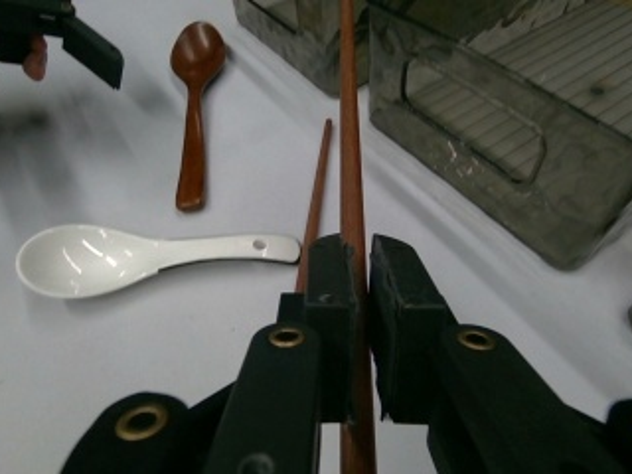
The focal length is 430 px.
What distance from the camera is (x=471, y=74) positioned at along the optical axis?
18.1 cm

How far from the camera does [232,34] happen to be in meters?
0.358

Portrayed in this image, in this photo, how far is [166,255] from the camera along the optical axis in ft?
0.682

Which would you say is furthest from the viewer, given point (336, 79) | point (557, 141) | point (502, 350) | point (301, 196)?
point (336, 79)

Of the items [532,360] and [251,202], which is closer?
[532,360]

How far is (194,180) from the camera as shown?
0.812ft

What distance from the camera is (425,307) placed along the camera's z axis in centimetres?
7.3

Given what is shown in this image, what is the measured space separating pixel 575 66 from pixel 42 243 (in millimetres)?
341

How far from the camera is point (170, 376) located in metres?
0.185

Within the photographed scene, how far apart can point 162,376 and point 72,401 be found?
0.131ft

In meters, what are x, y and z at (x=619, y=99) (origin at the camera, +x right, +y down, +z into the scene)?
(0.186, -0.084, 0.263)

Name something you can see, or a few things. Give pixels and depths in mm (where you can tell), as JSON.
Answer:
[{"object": "wooden chopstick", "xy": [350, 127]}, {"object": "white soup spoon", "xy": [123, 257], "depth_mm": 212}, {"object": "wooden spoon", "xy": [194, 109], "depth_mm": 284}]

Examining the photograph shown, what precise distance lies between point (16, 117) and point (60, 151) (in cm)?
6.4

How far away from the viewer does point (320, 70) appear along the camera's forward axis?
0.282 metres

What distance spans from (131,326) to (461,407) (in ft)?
0.588

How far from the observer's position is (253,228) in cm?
23.1

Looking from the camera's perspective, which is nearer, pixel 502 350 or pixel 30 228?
pixel 502 350

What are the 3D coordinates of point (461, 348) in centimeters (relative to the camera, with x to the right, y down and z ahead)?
(2.3, 1.7, 6.7)
